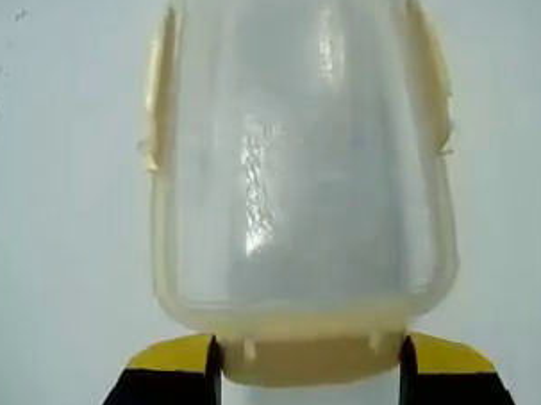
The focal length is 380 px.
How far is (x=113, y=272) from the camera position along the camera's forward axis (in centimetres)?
26.0

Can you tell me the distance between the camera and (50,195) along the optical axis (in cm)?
28.3

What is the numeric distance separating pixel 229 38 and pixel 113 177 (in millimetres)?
140

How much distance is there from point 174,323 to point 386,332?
0.566 feet

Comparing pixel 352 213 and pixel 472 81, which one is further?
pixel 472 81

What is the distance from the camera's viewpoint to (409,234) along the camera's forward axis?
0.196m

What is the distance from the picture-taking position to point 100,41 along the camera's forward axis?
0.306m

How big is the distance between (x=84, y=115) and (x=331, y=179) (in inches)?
8.74

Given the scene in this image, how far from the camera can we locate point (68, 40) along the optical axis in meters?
0.316

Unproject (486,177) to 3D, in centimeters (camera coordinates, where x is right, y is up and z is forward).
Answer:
(14.4, 1.4, 22.3)

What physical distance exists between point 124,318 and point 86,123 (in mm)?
160

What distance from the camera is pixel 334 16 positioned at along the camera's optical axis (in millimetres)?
206

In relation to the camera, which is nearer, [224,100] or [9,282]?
[224,100]

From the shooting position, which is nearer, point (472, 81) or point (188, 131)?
point (188, 131)

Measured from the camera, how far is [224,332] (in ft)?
0.379

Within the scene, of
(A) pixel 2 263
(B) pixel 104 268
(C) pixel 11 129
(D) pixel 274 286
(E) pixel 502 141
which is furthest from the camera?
(C) pixel 11 129

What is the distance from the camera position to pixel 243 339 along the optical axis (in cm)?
11.3

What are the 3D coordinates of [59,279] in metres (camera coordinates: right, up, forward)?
(-0.171, -0.065, 0.268)

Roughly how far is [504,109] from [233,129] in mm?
191

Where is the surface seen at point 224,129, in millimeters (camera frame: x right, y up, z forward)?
(-27, 41, 209)

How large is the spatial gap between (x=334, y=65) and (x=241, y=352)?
16.4cm

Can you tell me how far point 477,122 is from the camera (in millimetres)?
231

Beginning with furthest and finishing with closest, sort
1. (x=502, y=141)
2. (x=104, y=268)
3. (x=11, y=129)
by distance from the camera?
(x=11, y=129), (x=104, y=268), (x=502, y=141)
